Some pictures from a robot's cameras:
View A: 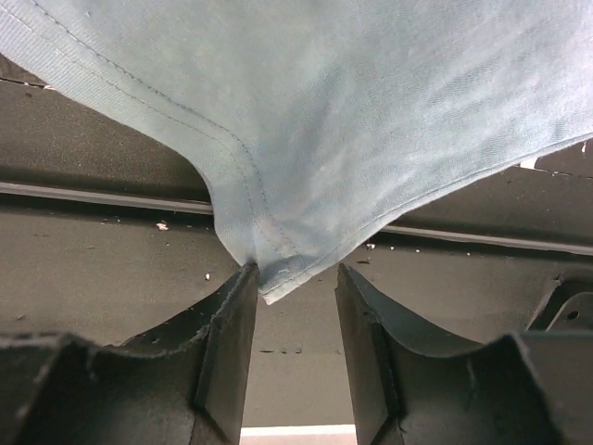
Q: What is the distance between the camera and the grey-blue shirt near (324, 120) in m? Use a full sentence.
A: The camera depth at the grey-blue shirt near (324, 120) is 0.123 meters.
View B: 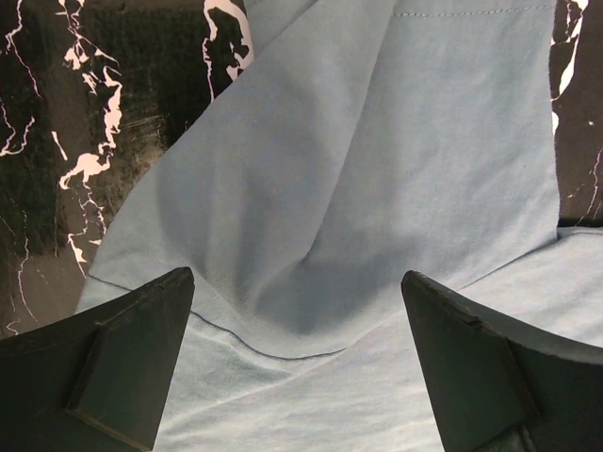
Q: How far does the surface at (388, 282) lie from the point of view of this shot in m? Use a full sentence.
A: In camera coordinates, the surface at (388, 282) has a depth of 0.174 meters.
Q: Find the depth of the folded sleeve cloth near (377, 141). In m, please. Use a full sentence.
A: From the viewpoint of this photo, the folded sleeve cloth near (377, 141) is 0.153 meters away.
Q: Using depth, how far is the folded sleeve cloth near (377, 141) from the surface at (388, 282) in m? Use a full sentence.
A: The actual distance between the folded sleeve cloth near (377, 141) and the surface at (388, 282) is close to 0.066 meters.
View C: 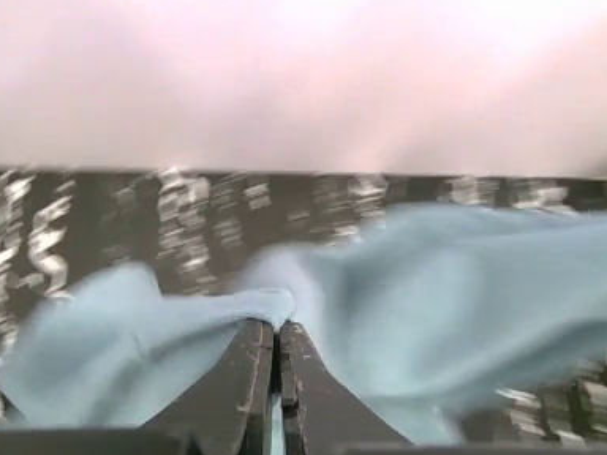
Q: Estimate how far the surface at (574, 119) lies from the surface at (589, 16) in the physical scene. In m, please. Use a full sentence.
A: The actual distance between the surface at (589, 16) and the surface at (574, 119) is close to 0.170 meters.
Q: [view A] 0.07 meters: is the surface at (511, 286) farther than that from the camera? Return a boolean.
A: true
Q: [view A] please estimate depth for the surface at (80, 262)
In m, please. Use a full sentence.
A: From the lens, the surface at (80, 262) is about 0.138 meters away.
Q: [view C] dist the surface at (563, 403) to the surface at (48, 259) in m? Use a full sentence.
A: As the crow flies, the surface at (563, 403) to the surface at (48, 259) is 0.551 meters.
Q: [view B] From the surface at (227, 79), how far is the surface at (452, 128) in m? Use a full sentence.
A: The distance separating the surface at (227, 79) and the surface at (452, 128) is roughly 0.094 meters.
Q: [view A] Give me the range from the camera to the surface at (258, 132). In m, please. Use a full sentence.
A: The distance between the lens and the surface at (258, 132) is 0.126 meters.
